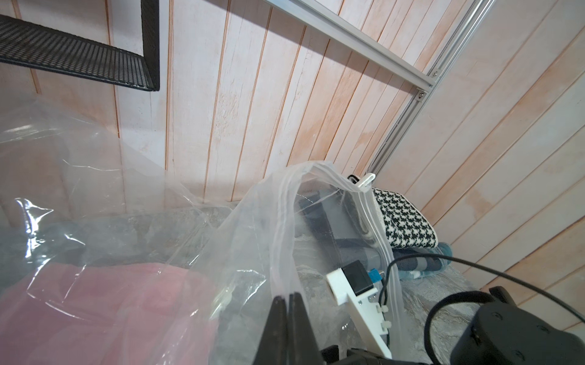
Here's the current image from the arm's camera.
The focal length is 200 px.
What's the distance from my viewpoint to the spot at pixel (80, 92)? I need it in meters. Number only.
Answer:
0.266
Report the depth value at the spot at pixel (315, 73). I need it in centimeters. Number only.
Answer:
43.3
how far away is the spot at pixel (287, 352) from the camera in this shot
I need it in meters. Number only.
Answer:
0.065
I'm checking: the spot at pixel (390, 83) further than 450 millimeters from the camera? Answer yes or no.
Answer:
yes
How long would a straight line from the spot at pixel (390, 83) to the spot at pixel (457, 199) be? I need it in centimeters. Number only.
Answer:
37.0
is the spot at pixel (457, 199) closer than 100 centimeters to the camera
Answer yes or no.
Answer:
yes
